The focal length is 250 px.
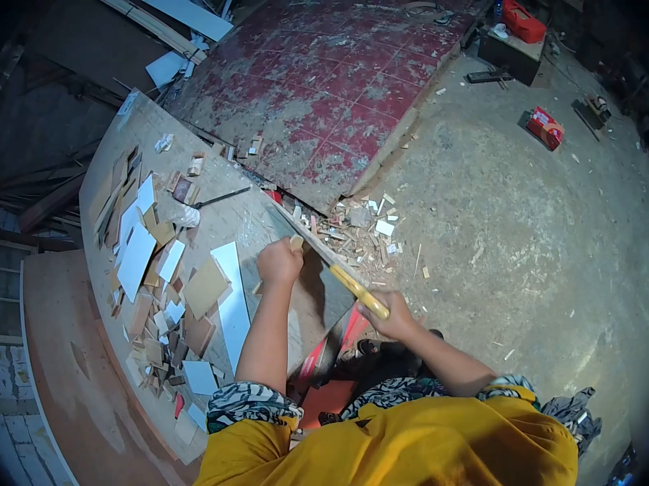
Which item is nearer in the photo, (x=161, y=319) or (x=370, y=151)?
(x=161, y=319)

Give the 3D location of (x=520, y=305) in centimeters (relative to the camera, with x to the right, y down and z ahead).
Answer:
(103.1, 31.7, 98.2)

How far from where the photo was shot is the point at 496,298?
1.027 metres

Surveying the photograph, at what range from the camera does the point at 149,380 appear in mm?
698

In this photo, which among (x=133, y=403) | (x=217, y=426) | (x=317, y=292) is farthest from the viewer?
(x=133, y=403)

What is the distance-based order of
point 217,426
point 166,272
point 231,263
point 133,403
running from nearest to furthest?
point 217,426
point 231,263
point 166,272
point 133,403

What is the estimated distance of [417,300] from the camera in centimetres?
117.0

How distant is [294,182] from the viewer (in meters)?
1.360

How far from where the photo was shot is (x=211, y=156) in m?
0.778

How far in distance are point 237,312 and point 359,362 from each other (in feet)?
2.756

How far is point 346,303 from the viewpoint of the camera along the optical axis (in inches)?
22.37

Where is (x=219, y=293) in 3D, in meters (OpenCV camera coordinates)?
(-0.301, 0.146, 0.665)

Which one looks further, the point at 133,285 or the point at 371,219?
the point at 371,219

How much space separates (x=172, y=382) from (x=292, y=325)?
1.859 ft

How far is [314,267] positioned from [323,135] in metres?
1.005

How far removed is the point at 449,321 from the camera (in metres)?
1.099

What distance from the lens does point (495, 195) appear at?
1095 mm

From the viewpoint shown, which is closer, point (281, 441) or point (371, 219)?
point (281, 441)

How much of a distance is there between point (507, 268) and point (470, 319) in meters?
0.331

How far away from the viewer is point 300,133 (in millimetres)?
1397

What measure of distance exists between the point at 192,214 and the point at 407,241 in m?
0.997

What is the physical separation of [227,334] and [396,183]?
109.4 centimetres

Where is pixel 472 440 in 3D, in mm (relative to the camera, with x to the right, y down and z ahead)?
(156, 203, 162)
